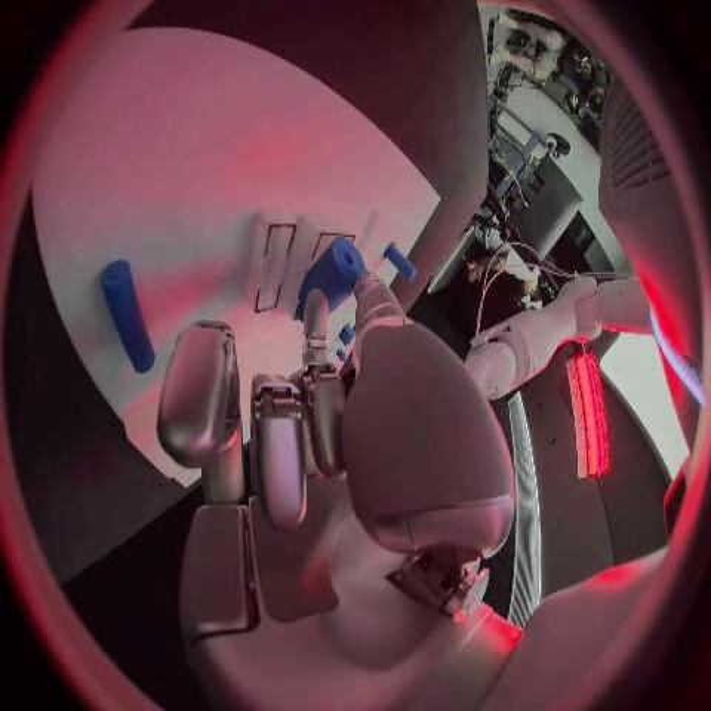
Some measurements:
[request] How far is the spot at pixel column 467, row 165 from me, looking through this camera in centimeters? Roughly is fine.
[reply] It's roughly 24 centimetres from the lens.
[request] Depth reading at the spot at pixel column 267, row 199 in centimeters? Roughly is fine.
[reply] 9 centimetres from the camera.
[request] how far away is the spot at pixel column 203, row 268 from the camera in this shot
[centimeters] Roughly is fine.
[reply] Roughly 9 centimetres from the viewpoint.
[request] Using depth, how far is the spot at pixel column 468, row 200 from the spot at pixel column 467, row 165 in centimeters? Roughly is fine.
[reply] ~16 centimetres
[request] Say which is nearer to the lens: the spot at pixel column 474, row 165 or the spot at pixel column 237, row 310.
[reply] The spot at pixel column 237, row 310 is in front.
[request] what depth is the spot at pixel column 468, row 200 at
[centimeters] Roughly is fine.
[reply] It's roughly 37 centimetres from the lens.
